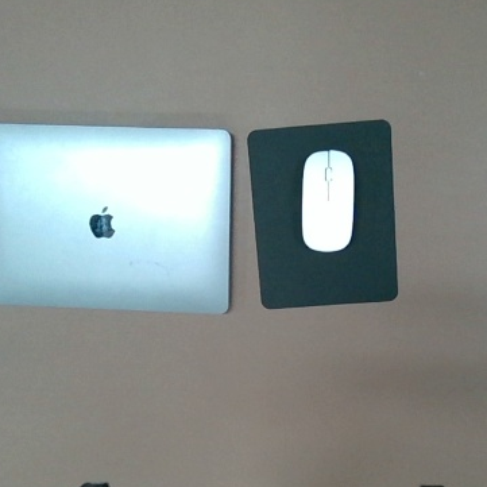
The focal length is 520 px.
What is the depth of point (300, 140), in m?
0.60
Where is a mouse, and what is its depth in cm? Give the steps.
Position in the image: (327, 174)
Edge pixels: (328, 150), (328, 251)
Size in pixels = 251 - 150 = 101 px
Real size ~ 11.4 cm
Distance = focal length * real size / size in pixels = 520 * 11.4 / 101 = 58.7 cm
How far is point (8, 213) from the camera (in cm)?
61.9
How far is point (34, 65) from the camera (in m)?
0.59
